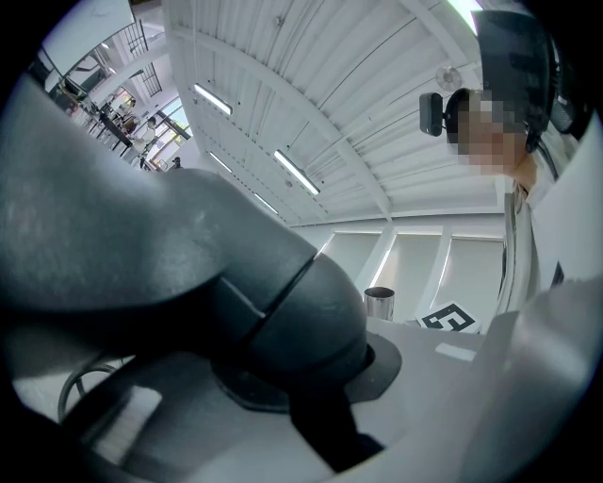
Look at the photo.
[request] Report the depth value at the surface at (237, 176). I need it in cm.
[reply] 576.5 centimetres
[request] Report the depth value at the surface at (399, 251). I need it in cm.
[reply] 195.9 centimetres
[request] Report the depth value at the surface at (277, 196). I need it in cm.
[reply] 525.7 centimetres
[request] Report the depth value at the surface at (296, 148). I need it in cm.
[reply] 257.7 centimetres
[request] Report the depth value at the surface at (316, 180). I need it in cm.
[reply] 312.7 centimetres
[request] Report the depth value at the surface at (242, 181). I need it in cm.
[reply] 589.4 centimetres
